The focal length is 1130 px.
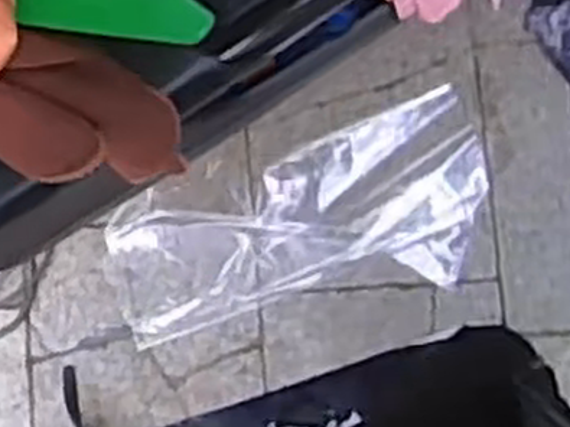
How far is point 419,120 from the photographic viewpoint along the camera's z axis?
1.509 meters

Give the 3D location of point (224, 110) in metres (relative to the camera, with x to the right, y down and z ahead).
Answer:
(-0.049, -0.083, 0.911)

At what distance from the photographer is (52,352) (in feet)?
4.831

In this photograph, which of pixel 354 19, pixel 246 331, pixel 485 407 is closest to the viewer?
pixel 485 407

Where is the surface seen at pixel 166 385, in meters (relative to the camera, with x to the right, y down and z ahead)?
(-0.155, 0.225, 1.487)

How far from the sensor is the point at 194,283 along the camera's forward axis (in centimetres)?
150.2

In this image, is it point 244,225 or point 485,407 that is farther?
point 244,225

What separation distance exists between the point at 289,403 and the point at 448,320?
0.230 meters

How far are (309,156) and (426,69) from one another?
0.191m

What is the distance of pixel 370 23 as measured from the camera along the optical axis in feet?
3.034

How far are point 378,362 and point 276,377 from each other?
13.4 cm

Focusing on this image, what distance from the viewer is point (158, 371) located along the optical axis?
1.489m

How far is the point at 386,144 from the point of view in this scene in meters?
1.520

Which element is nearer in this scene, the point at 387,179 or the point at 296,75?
the point at 296,75

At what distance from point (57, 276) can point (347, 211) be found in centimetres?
39.6

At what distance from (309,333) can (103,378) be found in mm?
276

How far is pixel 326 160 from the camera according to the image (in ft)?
4.999

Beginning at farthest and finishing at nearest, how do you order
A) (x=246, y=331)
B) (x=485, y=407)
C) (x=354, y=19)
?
(x=246, y=331) → (x=354, y=19) → (x=485, y=407)

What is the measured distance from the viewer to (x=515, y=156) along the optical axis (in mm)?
1481

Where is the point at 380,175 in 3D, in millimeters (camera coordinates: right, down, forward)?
(124, -51, 1518)

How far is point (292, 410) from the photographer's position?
148.8cm

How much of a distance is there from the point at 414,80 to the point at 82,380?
59.0 cm
